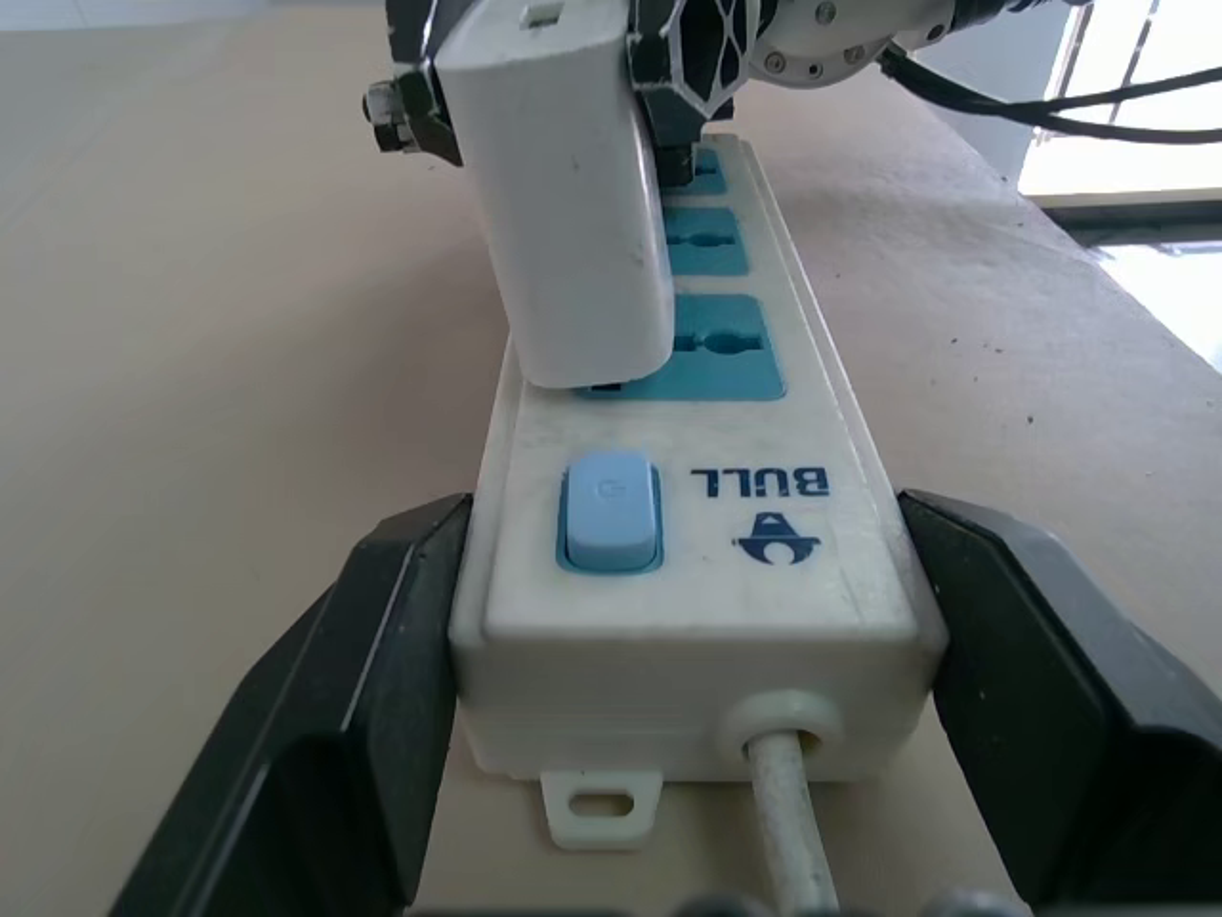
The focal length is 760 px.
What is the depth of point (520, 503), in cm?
10.0
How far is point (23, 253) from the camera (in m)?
0.253
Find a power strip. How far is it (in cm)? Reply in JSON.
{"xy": [762, 575], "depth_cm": 9.0}
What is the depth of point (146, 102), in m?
0.386
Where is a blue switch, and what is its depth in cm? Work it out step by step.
Position in the image: (606, 512)
Edge pixels: (560, 512), (659, 512)
Apparent span = 659 - 560 = 99 px
Real span ~ 1.2 cm
Distance from the camera = focal length * real span / apparent span = 760 * 1.2 / 99 = 9.2 cm
